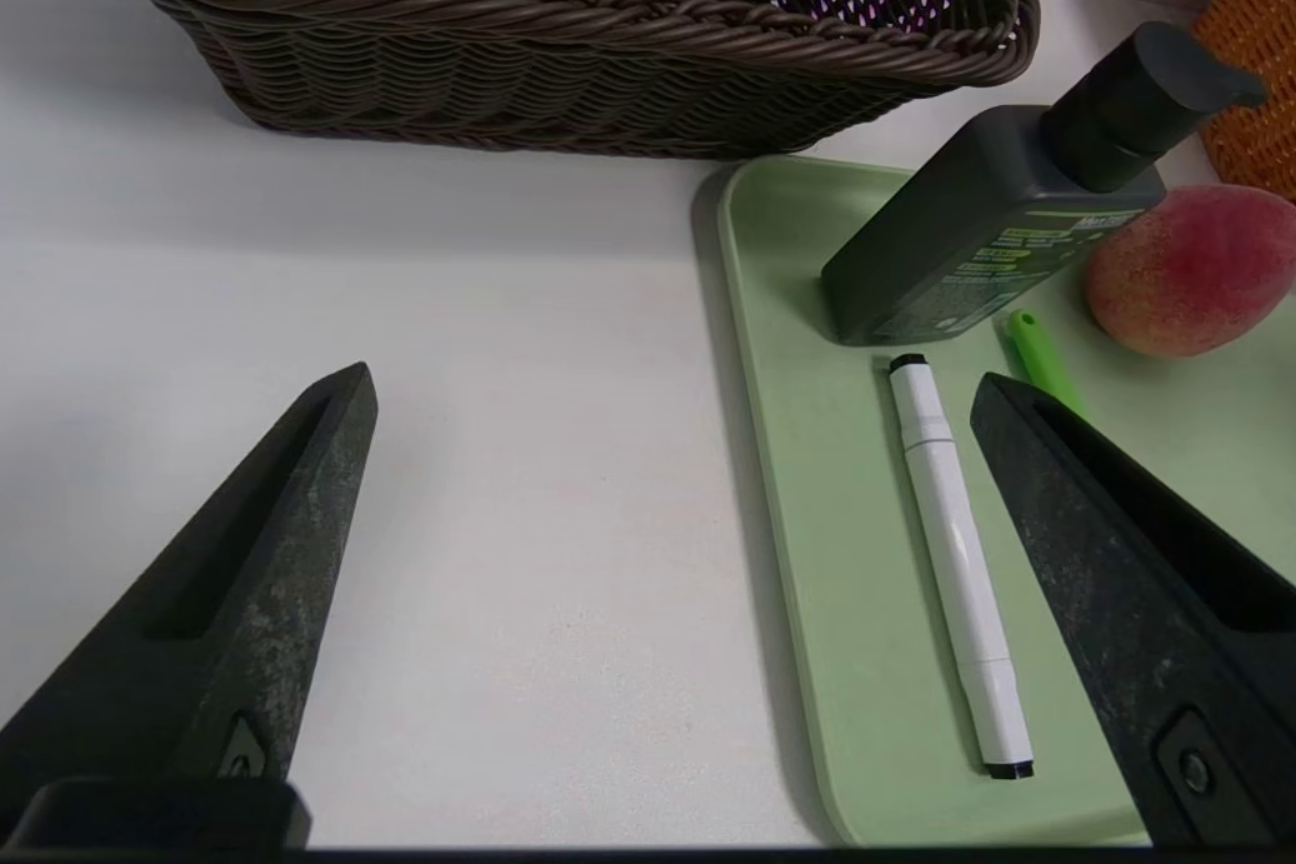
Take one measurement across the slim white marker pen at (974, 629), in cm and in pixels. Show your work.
Real size ≈ 15.2 cm
Opposite edges: (908, 354), (1011, 778)
Size in the image = √((1011 - 908)² + (778 - 354)²) = 436 px
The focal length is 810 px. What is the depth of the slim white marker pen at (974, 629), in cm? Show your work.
Depth = focal length × real size / size in the image = 810 × 15.2 / 436 = 28.2 cm
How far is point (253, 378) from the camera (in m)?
0.252
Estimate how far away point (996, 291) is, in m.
0.291
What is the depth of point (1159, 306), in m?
0.331
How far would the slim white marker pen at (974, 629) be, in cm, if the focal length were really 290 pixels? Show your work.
Depth = focal length × real size / size in the image = 290 × 15.2 / 436 = 10.1 cm
